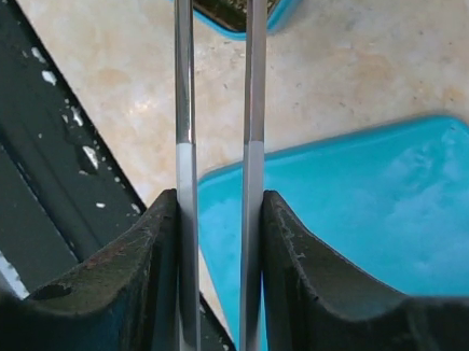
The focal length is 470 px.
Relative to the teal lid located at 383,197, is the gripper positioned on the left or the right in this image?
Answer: Left
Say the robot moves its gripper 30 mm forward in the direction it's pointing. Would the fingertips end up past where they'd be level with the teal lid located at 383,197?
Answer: No
